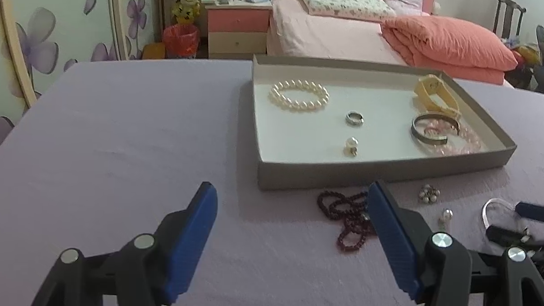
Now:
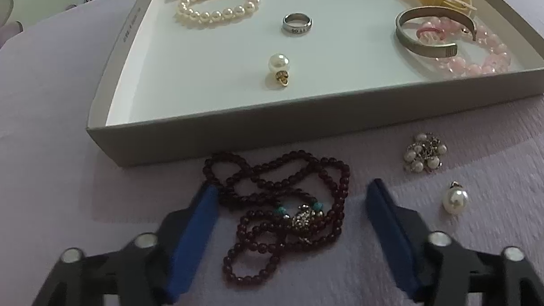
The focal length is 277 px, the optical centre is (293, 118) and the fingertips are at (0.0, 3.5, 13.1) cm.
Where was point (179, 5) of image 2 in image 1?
[271, 89]
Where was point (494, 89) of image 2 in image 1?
[468, 162]
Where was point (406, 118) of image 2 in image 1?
[419, 177]
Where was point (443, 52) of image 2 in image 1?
[438, 142]
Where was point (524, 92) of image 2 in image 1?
[488, 164]
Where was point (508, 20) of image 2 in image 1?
[482, 119]
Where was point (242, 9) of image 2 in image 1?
[319, 103]
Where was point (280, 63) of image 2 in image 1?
[353, 143]
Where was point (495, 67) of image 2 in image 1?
[470, 150]
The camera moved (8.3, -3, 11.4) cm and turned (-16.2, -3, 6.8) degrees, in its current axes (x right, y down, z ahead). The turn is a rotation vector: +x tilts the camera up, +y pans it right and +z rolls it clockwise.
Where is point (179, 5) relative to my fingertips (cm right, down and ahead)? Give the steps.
In image 1: (271, 89)
Lens distortion: too large to triangulate
Depth by eye: about 21.8 cm
Right of the camera: about -10.2 cm
Down from the camera: about -10.1 cm
From the fingertips = (right, down, depth) - fingertips = (-10.2, -10.1, 21.8) - (0.0, 3.5, 13.1) = (-10.2, -13.6, 8.7) cm
Between the fingers? no
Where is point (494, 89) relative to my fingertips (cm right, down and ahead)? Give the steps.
In image 1: (468, 162)
Lens distortion: too large to triangulate
Depth by eye: about 13.7 cm
Right of the camera: about 12.4 cm
Down from the camera: about -1.8 cm
From the fingertips = (right, down, depth) - fingertips = (12.4, -1.8, 13.7) - (0.0, 3.5, 13.1) = (12.4, -5.3, 0.6) cm
Between the fingers? no
